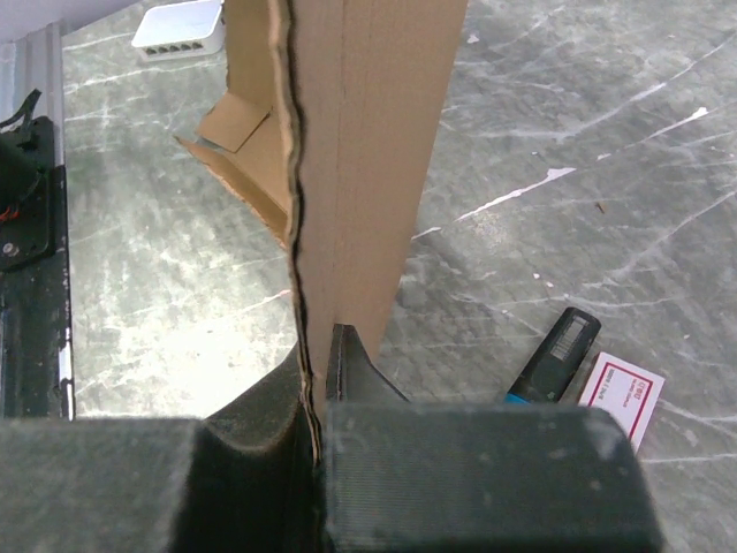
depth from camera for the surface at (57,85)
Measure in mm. It's about 590 millimeters away.
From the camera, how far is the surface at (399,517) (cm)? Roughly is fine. The camera is 3 centimeters from the surface at (399,517).
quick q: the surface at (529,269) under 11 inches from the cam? No
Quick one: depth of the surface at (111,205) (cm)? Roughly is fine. About 48 centimeters from the camera.
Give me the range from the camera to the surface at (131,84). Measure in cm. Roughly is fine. 56 centimeters.
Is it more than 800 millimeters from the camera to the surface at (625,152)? No
